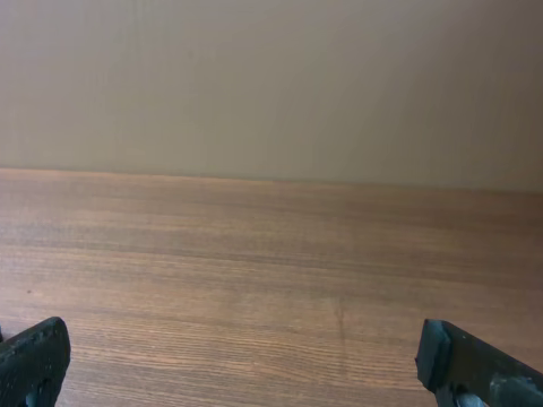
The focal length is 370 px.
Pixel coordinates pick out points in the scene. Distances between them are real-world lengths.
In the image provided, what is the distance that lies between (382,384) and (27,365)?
11.01 inches

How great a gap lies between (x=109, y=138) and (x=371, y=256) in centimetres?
46.0

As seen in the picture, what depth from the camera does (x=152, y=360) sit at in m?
0.297

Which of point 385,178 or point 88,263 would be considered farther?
point 385,178

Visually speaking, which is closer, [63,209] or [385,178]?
[63,209]

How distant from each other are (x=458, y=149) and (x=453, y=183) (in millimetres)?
60

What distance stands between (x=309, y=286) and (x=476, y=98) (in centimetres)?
40.2

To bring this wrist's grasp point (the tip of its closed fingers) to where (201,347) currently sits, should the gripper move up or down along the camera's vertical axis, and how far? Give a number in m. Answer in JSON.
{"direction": "down", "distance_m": 0.089}

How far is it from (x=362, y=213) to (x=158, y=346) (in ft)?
1.135

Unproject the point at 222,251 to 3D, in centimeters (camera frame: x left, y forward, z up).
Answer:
(5.9, 43.9, -5.8)

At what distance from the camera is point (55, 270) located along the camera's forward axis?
39.0 centimetres

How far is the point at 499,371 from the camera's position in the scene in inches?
2.81

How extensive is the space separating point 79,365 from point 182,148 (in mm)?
396

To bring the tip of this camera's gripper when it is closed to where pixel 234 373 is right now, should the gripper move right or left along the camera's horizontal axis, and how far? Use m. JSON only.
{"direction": "left", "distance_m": 0.024}

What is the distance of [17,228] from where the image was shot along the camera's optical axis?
0.459 metres

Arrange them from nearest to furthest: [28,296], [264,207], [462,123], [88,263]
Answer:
[28,296], [88,263], [264,207], [462,123]

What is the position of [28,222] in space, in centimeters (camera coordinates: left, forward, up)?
(32.9, 47.7, -2.5)

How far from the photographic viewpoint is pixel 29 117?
593mm

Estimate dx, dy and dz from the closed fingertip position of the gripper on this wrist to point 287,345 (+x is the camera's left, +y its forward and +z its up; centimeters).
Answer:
(-2.0, 22.6, -8.9)

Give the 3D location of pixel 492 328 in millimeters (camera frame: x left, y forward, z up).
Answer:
(-206, 353, -117)

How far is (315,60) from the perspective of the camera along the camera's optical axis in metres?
0.544

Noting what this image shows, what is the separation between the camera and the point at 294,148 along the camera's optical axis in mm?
608

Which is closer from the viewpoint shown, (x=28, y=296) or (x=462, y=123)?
(x=28, y=296)

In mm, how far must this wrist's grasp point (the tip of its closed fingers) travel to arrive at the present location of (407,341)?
283

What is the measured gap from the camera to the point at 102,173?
0.629 m

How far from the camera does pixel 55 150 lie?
2.035 ft

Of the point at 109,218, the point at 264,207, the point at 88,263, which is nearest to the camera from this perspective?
the point at 88,263
